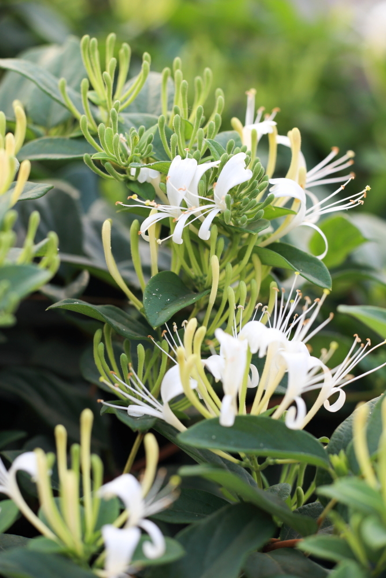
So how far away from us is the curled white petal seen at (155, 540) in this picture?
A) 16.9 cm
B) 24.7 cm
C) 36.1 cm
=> B)
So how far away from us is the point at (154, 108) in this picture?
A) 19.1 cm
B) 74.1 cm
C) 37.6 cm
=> C)
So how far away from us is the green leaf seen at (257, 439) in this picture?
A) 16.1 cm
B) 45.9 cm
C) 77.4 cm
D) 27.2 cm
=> D)
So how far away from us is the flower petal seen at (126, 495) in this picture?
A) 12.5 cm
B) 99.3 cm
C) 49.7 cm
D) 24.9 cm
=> D)
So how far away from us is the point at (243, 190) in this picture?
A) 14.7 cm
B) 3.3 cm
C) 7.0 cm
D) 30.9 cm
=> D)
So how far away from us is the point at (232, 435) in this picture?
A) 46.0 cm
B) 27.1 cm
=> B)
